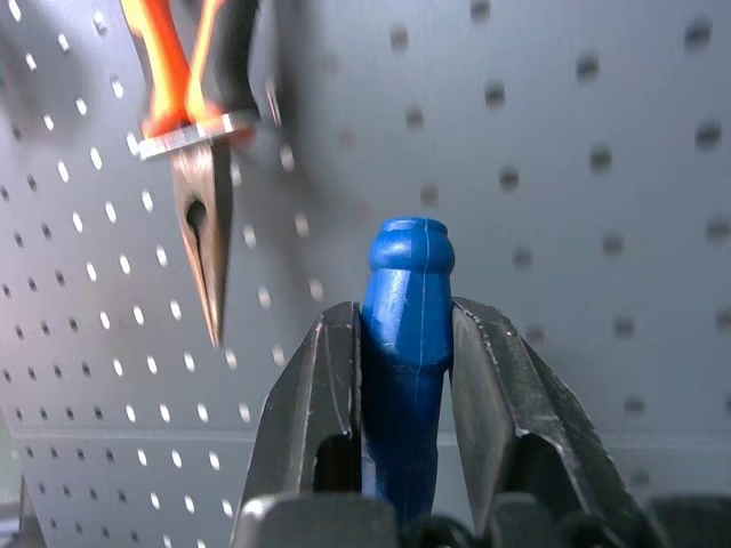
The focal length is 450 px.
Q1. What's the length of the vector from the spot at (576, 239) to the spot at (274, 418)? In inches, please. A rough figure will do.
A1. 5 in

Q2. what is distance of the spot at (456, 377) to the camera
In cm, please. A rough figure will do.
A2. 9 cm

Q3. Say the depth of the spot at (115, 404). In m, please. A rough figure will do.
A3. 0.23 m

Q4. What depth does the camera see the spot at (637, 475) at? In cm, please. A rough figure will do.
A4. 16 cm

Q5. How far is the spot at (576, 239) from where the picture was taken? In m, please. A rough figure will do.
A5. 0.15 m

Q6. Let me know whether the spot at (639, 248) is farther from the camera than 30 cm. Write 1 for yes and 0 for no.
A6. 0

